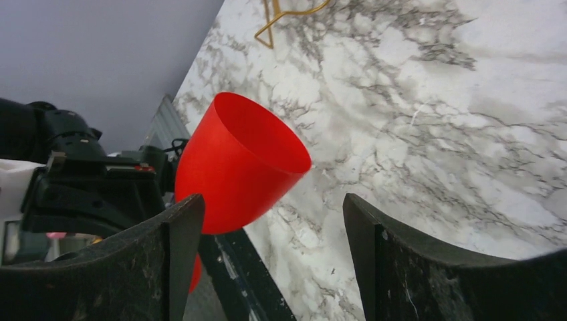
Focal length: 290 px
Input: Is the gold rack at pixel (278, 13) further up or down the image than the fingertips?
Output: up
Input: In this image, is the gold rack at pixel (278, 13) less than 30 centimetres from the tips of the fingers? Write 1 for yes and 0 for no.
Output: 0
